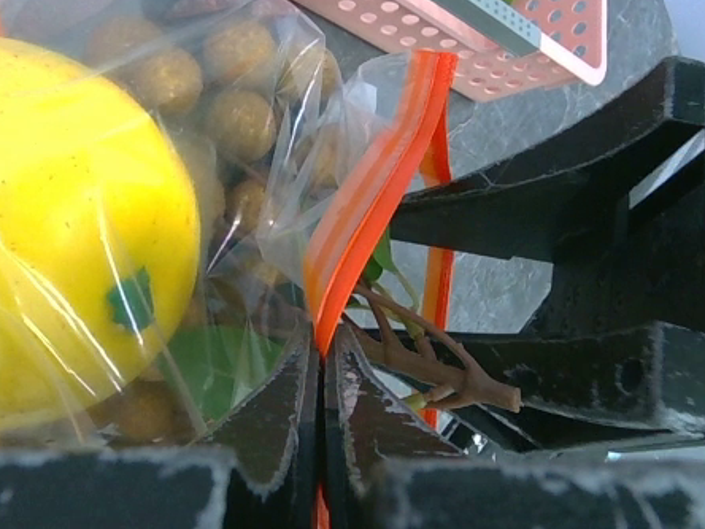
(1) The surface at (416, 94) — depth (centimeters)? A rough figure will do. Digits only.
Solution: 18
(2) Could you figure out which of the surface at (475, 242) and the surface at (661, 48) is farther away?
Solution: surface at (661, 48)
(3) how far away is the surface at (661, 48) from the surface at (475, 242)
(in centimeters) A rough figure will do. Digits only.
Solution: 52
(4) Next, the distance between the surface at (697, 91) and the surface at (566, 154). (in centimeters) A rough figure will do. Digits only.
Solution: 4
